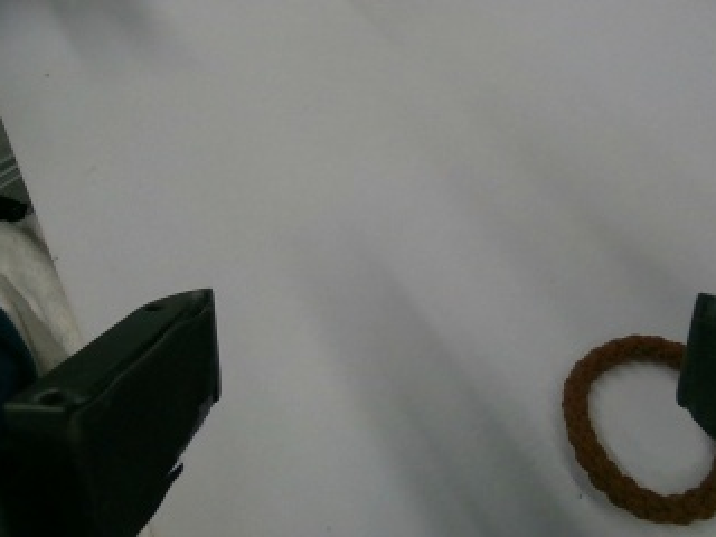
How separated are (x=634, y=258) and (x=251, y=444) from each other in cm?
14.7

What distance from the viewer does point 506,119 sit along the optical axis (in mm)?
195

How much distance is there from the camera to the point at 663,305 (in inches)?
5.97

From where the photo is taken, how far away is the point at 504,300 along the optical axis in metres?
0.167

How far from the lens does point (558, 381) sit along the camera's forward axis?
0.152 meters

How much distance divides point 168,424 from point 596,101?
19.2 cm

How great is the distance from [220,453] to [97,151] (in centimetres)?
16.3

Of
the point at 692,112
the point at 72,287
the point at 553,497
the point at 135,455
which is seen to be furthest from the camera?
the point at 72,287

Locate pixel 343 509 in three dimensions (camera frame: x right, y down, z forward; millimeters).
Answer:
(-4, 77, 155)

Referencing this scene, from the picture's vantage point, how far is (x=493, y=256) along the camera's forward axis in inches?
6.86

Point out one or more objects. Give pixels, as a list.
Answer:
- ring (645, 428)

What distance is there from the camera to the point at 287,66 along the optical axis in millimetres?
239

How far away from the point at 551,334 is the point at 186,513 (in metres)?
0.136

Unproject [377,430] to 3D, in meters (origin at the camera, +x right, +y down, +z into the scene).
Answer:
(0.007, 0.054, 0.162)

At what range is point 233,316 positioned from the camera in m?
0.193

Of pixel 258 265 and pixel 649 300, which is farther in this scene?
pixel 258 265

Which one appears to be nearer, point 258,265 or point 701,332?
point 701,332

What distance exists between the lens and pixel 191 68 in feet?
0.837
